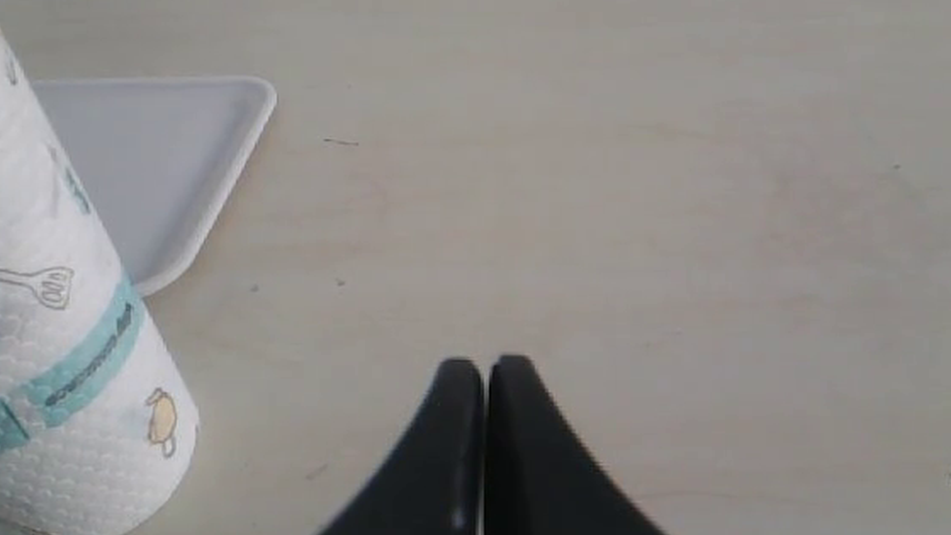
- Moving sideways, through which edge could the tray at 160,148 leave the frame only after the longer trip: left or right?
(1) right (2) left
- 1
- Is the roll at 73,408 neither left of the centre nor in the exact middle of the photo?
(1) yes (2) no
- 2
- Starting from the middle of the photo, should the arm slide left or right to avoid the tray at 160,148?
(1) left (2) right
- 2
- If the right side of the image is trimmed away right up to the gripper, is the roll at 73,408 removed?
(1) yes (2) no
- 2
